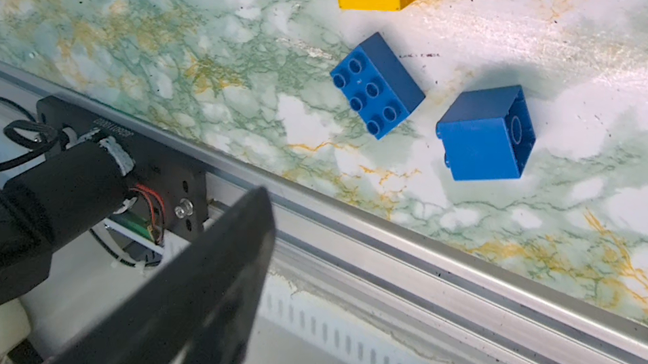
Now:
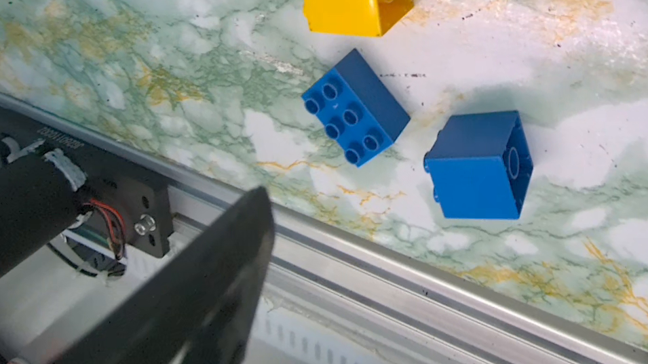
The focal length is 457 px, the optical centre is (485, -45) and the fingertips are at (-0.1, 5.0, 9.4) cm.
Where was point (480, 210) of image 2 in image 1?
[485, 170]
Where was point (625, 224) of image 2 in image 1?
[621, 194]
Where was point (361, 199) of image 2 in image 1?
[381, 178]
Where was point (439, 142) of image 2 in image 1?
[449, 114]
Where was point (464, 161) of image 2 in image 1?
[473, 124]
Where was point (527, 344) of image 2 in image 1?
[536, 325]
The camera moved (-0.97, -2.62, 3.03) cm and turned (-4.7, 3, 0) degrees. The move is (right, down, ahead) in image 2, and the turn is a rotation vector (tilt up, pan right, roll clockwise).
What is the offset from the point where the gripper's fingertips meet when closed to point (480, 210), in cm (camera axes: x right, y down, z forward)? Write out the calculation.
Match in image 1: (485, 170)
Lens distortion: small
With the camera's turn undone = (485, 170) rotated by (4.7, -3, 0) degrees = (461, 126)
Parallax in y = 126 - 210 = -84 px
Pixels from centre = 126 - (-45) = 171 px
Depth = (focal length * move down - pixels from centre * move ahead) / parallax = (457 * (-2.62) - 171 * 3.03) / (-84) = (-1197.34 - 518.13) / (-84) = -1715.47 / (-84) = 20.4 cm
Right of the camera ~ -0.3 cm
Down from the camera ~ 10.7 cm
Offset = (right, down, depth) - fingertips = (-0.3, 10.7, 20.4) - (-0.1, 5.0, 9.4) = (-0.2, 5.7, 11.0) cm
Between the fingers? no
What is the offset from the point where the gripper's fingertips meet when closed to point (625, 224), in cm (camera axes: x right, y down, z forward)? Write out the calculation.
Match in image 1: (621, 194)
Lens distortion: small
With the camera's turn undone = (621, 194) rotated by (4.7, -3, 0) degrees = (591, 145)
Parallax in y = 145 - 224 = -79 px
Pixels from centre = 145 - (-45) = 190 px
Depth = (focal length * move down - pixels from centre * move ahead) / parallax = (457 * (-2.62) - 190 * 3.03) / (-79) = (-1197.34 - 575.7) / (-79) = -1773.04 / (-79) = 22.4 cm
Right of the camera ~ 6.8 cm
Down from the camera ~ 12.4 cm
Offset = (right, down, depth) - fingertips = (6.8, 12.4, 22.4) - (-0.1, 5.0, 9.4) = (6.9, 7.4, 13.0) cm
Between the fingers? no
